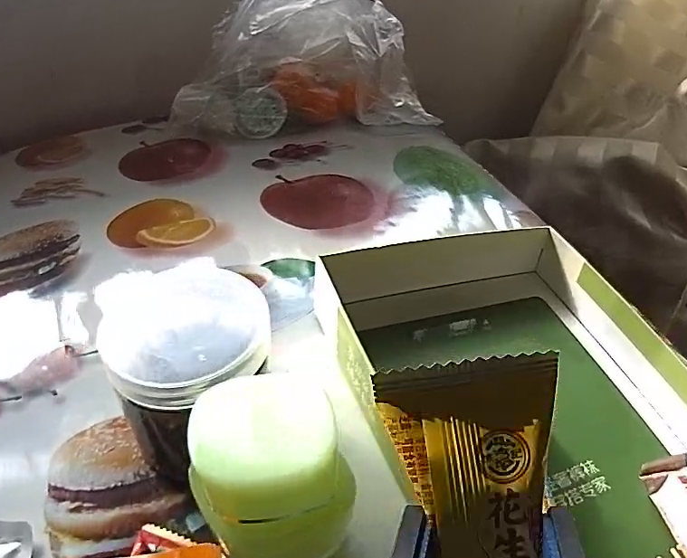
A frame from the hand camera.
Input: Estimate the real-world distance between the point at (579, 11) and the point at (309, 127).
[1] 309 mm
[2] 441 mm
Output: [2] 441 mm
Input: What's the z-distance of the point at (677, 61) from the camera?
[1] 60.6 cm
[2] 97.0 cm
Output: [1] 60.6 cm
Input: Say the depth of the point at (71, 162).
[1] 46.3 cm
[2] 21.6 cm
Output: [1] 46.3 cm
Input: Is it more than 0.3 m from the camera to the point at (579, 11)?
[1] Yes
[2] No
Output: [1] Yes
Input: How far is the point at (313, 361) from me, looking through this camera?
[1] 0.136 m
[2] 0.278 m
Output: [2] 0.278 m
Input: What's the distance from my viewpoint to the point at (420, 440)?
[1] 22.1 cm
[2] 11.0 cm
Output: [2] 11.0 cm
